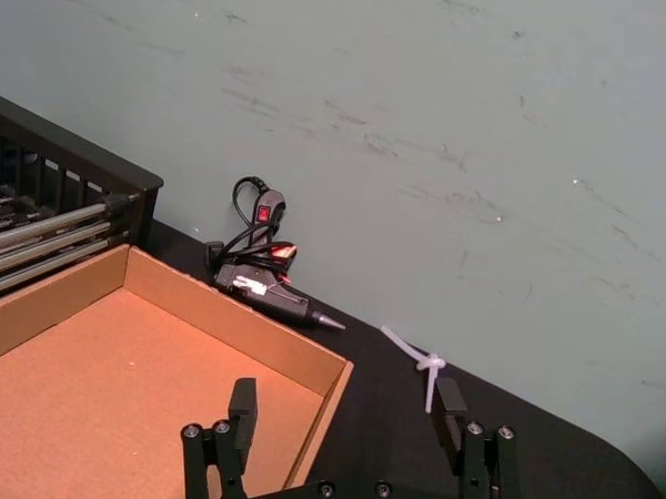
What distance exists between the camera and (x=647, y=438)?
0.393 metres

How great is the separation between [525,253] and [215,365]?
0.873 feet

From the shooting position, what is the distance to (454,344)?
41.7 centimetres

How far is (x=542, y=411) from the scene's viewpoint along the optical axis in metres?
0.410

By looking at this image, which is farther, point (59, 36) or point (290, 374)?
point (59, 36)

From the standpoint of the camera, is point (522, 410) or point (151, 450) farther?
point (522, 410)

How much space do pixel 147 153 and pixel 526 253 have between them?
379 mm

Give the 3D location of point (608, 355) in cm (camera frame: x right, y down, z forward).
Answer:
(24.0, 9.2, 37.7)

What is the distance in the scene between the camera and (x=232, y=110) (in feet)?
1.331

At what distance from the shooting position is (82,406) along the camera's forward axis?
0.252m

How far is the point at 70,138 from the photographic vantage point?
0.363m

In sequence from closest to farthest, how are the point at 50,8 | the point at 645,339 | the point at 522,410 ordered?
1. the point at 645,339
2. the point at 522,410
3. the point at 50,8

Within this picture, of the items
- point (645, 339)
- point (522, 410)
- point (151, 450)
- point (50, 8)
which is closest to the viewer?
point (151, 450)

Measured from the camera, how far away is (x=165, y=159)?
0.446 metres

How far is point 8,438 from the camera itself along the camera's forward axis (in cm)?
22.2

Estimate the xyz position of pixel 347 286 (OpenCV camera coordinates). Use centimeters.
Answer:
(1.5, 3.7, 43.0)

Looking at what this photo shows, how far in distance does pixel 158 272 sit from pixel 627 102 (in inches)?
14.51

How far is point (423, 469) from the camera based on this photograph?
0.303m

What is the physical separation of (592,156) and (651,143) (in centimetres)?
3.8

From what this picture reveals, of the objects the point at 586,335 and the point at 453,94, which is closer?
the point at 453,94

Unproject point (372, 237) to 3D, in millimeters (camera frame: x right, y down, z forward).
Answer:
(36, -11, 404)

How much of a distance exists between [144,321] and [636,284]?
1.280 ft

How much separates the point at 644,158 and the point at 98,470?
0.408 metres
